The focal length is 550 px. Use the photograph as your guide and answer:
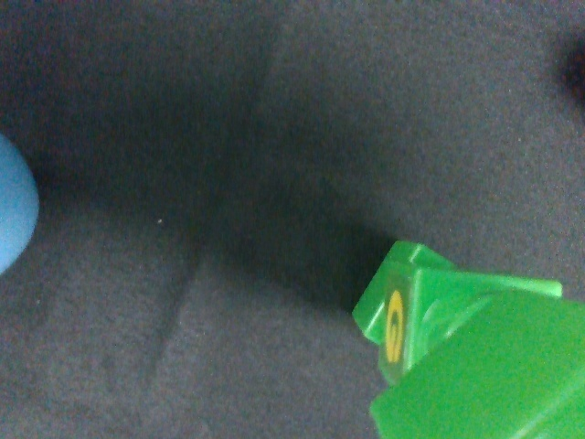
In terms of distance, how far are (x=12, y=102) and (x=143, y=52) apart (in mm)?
50

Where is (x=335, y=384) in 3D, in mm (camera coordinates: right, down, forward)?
(15, 58, 196)

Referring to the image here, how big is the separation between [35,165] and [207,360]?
0.092 m

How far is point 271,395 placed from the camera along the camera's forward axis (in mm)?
196

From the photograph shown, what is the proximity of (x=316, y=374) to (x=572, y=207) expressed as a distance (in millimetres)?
106

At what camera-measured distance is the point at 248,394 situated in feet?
0.644

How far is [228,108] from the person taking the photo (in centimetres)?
19.7

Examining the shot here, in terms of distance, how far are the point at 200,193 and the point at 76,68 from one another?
0.204 feet

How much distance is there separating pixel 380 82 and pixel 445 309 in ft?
0.340

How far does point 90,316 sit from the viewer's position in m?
0.197

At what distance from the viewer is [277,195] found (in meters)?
0.196

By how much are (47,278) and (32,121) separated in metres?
0.056

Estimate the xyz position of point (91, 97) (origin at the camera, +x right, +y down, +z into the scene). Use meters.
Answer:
(-0.071, -0.043, 0.198)

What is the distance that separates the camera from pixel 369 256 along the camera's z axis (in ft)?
0.642

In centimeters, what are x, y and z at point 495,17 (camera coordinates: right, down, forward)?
(7.0, -7.0, 19.5)

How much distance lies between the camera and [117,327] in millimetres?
197

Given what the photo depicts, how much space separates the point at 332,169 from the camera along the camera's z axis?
0.643ft

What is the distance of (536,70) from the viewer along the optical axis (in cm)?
19.5
